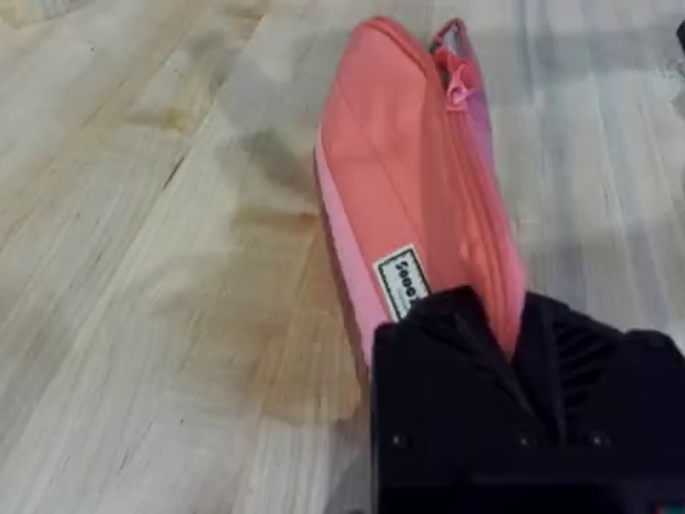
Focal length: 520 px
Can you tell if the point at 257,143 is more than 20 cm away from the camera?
Yes.
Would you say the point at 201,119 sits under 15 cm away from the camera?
No.
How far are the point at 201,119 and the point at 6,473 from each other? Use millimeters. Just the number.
226
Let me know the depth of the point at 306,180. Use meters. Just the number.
0.322
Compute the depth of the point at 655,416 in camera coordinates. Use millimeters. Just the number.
106
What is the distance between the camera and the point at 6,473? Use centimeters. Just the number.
20.7
